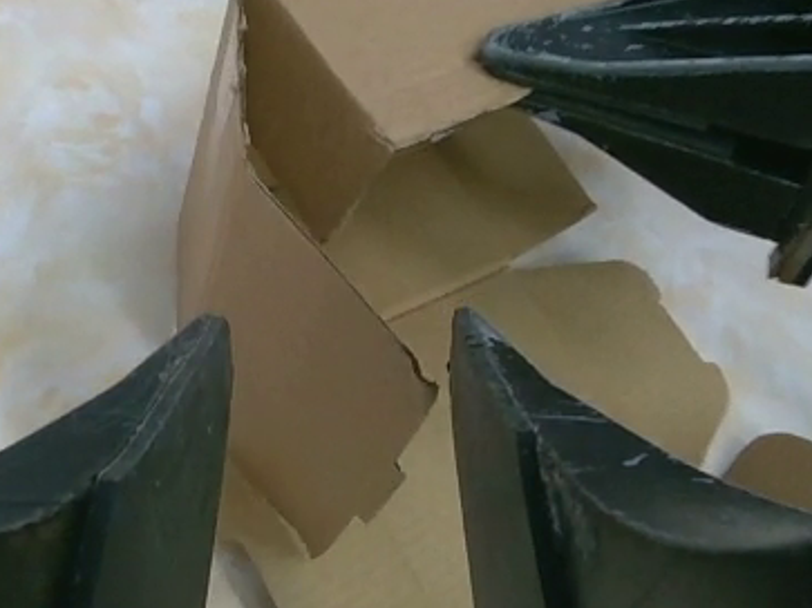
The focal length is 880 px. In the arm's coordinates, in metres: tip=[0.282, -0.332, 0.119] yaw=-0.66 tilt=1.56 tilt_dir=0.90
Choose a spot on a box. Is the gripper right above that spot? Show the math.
Box: pixel (381, 141)
Going straight down, the gripper lands at: (196, 538)
Gap right in the image ≈ 0.011 m
Gap up in the image ≈ 0.053 m
Image right, in the arm's axes = (cos(yaw), sin(yaw)) = (cos(-0.66), sin(-0.66)) = (0.790, -0.613)
Image up, in the arm's axes = (-sin(yaw), cos(yaw)) = (0.613, 0.790)
Move = gap right × image right + gap up × image up = 0.011 × (0.790, -0.613) + 0.053 × (0.613, 0.790) = (0.041, 0.035) m
Target = tip + move = (0.282, -0.332) + (0.041, 0.035) = (0.323, -0.297) m
Length of the move = √(0.041² + 0.035²) = 0.054 m
Lined up (within 0.02 m)? 0.054 ≥ 0.02, so no
